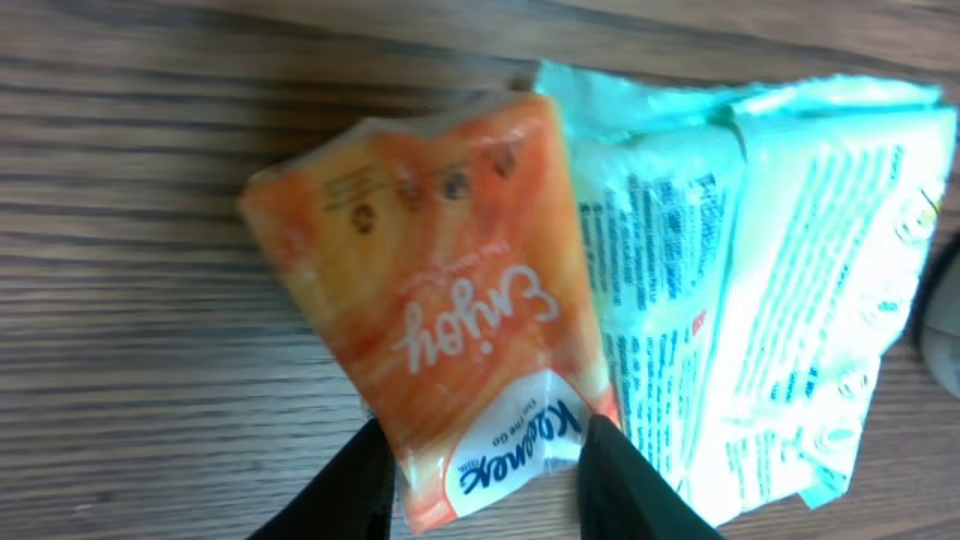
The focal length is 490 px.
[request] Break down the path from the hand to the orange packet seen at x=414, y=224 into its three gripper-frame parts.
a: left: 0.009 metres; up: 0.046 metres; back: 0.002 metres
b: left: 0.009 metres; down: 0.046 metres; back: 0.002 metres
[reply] a
